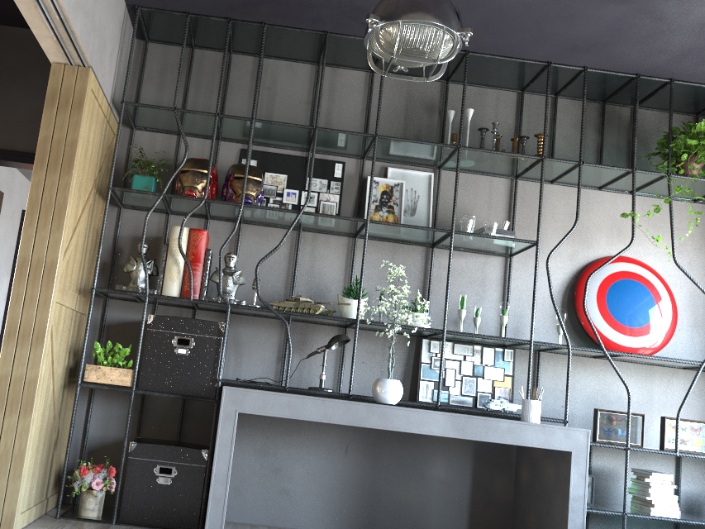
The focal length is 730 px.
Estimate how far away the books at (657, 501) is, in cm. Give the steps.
Edges: (632, 500), (678, 500)
Real span ≈ 29.6 cm
Span in the image = 678 − 632 = 46 px
Distance = focal length × real span / span in the image = 730 × 29.6 / 46 = 469.7 cm
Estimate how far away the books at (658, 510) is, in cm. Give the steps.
Edges: (630, 507), (680, 512)
Real span ≈ 32.5 cm
Span in the image = √((680 − 630)² + (512 − 507)²) = 50 px
Distance = focal length × real span / span in the image = 730 × 32.5 / 50 = 474.5 cm
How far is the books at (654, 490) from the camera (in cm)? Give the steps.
Edges: (629, 487), (674, 491)
Real span ≈ 29.4 cm
Span in the image = √((674 − 629)² + (491 − 487)²) = 45 px
Distance = focal length × real span / span in the image = 730 × 29.4 / 45 = 476.9 cm
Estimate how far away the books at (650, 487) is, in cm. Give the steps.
Edges: (631, 484), (674, 490)
Real span ≈ 28.3 cm
Span in the image = √((674 − 631)² + (490 − 484)²) = 43 px
Distance = focal length × real span / span in the image = 730 × 28.3 / 43 = 480.4 cm
